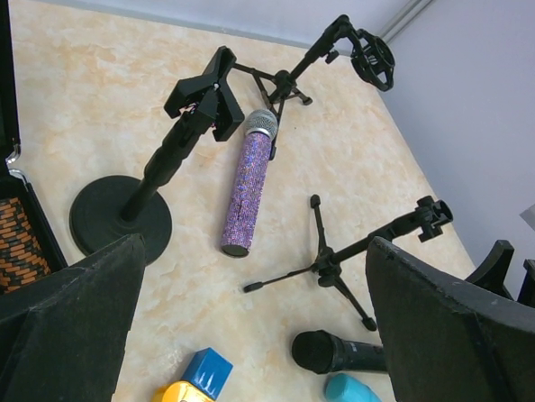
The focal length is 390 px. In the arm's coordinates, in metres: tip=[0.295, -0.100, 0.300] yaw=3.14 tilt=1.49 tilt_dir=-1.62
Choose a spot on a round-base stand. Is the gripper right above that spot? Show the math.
Round-base stand: pixel (97, 225)
Where the gripper would land: (96, 371)
Offset right in the image ≈ -0.032 m
Offset up in the image ≈ 0.132 m
Image right, in the arm's axes = (cos(yaw), sin(yaw)) = (cos(3.14), sin(3.14)) = (-1.000, 0.002)
Image up, in the arm's axes = (-sin(yaw), cos(yaw)) = (-0.002, -1.000)
Move = offset right × image right + offset up × image up = -0.032 × (-1.000, 0.002) + 0.132 × (-0.002, -1.000) = (0.032, -0.132) m
Goal = tip + move = (0.295, -0.100) + (0.032, -0.132) = (0.327, -0.232) m
Distance to move = √(0.032² + (-0.132)²) = 0.136 m
Lined up (within 0.02 m)? 0.136 ≥ 0.02, so no
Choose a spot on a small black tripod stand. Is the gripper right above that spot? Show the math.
Small black tripod stand: pixel (429, 218)
Where the gripper would land: (96, 371)
Offset right in the image ≈ 0.270 m
Offset up in the image ≈ 0.144 m
Image right, in the arm's axes = (cos(yaw), sin(yaw)) = (cos(3.14), sin(3.14)) = (-1.000, 0.002)
Image up, in the arm's axes = (-sin(yaw), cos(yaw)) = (-0.002, -1.000)
Move = offset right × image right + offset up × image up = 0.270 × (-1.000, 0.002) + 0.144 × (-0.002, -1.000) = (-0.270, -0.143) m
Goal = tip + move = (0.295, -0.100) + (-0.270, -0.143) = (0.025, -0.243) m
Distance to move = √((-0.270)² + (-0.143)²) = 0.306 m
Lined up (within 0.02 m)? 0.306 ≥ 0.02, so no
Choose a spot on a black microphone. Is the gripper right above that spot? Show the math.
Black microphone: pixel (325, 354)
Where the gripper would land: (96, 371)
Offset right in the image ≈ 0.238 m
Offset up in the image ≈ 0.033 m
Image right, in the arm's axes = (cos(yaw), sin(yaw)) = (cos(3.14), sin(3.14)) = (-1.000, 0.002)
Image up, in the arm's axes = (-sin(yaw), cos(yaw)) = (-0.002, -1.000)
Move = offset right × image right + offset up × image up = 0.238 × (-1.000, 0.002) + 0.033 × (-0.002, -1.000) = (-0.238, -0.033) m
Goal = tip + move = (0.295, -0.100) + (-0.238, -0.033) = (0.057, -0.133) m
Distance to move = √((-0.238)² + (-0.033)²) = 0.240 m
Lined up (within 0.02 m)? 0.240 ≥ 0.02, so no
